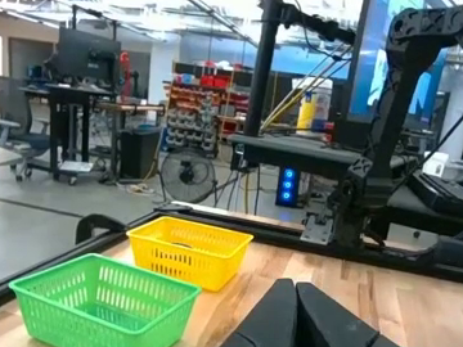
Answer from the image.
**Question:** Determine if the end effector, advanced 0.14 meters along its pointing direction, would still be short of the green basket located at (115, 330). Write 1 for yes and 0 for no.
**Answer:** 1

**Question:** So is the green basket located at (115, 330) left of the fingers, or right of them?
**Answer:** Left

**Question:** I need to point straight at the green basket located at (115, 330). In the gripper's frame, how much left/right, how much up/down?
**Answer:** 0.144 meters to the left; 0.169 meters down

